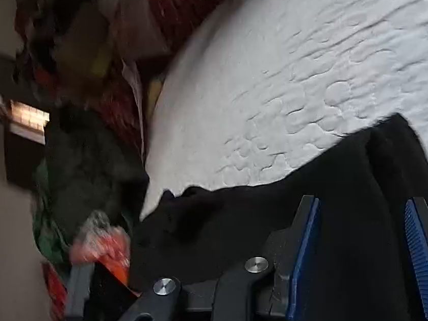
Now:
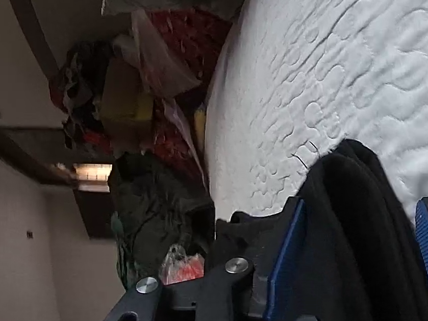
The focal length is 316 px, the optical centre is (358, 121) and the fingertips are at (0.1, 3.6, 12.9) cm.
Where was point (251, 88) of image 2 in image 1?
[249, 61]
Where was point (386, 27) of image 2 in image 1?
out of view
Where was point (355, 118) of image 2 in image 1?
[399, 100]
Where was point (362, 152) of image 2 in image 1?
[405, 133]
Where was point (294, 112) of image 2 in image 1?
[311, 88]
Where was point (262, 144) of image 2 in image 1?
[256, 116]
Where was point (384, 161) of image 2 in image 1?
out of view
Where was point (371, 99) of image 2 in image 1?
[423, 85]
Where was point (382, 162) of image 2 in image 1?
[425, 144]
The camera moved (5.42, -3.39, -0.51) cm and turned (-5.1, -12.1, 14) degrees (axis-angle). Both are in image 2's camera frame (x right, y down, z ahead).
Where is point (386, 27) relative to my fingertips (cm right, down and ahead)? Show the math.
In image 1: out of view, so can't triangulate
Estimated depth ≈ 14.7 cm
Right of the camera = (x - centre x) * depth / focal length = (386 - 358) * 14.7 / 316 = 1.3 cm
Down from the camera = (y - centre y) * depth / focal length = (27 - 121) * 14.7 / 316 = -4.4 cm
Offset = (right, down, depth) - fingertips = (1.3, -4.4, 14.7) - (0.1, 3.6, 12.9) = (1.2, -8.0, 1.8) cm
If I closed now, would that point be between the fingertips? no
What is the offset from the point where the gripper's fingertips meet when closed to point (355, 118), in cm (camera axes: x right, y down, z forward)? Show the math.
In image 1: (399, 100)
Lens distortion: small
With the camera's turn undone = (399, 100) rotated by (5.1, 12.1, -14) degrees = (460, 52)
Parallax in x = 460 - 355 = 105 px
Pixels from centre = 460 - 358 = 102 px
Depth = (focal length * move right - pixels from centre * move ahead) / parallax = (316 * 5.42 - 102 * (-0.51)) / 105 = (1712.72 - (-52.02)) / 105 = 1764.74 / 105 = 16.8 cm
Right of the camera = (x - centre x) * depth / focal length = (355 - 358) * 16.8 / 316 = -0.2 cm
Down from the camera = (y - centre y) * depth / focal length = (118 - 121) * 16.8 / 316 = -0.2 cm
Offset = (right, down, depth) - fingertips = (-0.2, -0.2, 16.8) - (0.1, 3.6, 12.9) = (-0.3, -3.8, 3.9) cm
If I closed now, would that point be between the fingertips? no
